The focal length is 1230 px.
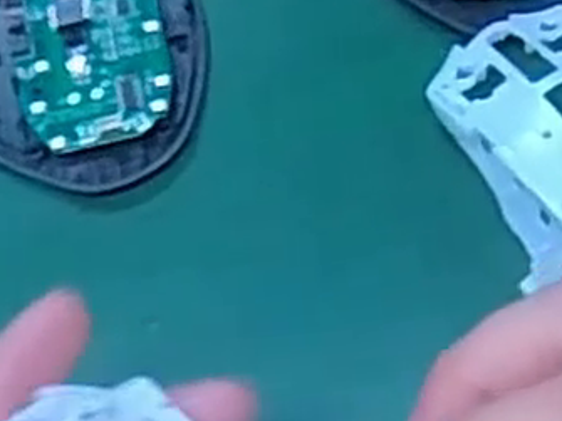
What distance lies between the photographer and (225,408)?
28.6cm

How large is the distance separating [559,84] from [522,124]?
0.054 ft

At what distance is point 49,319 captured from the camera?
0.938 feet

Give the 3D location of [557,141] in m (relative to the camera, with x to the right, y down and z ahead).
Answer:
(0.077, -0.019, 0.334)

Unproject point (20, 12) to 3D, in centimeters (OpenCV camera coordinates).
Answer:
(-7.9, -6.1, 38.9)

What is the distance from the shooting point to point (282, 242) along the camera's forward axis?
40.3 cm

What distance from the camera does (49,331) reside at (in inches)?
11.24

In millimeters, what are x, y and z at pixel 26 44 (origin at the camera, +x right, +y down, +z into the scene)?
(-77, -51, 387)

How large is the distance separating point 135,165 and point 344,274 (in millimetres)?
74

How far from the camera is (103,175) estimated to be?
0.38m

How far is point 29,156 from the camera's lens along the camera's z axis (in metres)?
0.38

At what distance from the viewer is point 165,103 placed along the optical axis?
0.38 meters

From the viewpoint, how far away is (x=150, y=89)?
0.38 metres

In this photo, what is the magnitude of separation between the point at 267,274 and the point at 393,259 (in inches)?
1.60

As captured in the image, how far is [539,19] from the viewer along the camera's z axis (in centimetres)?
37.1
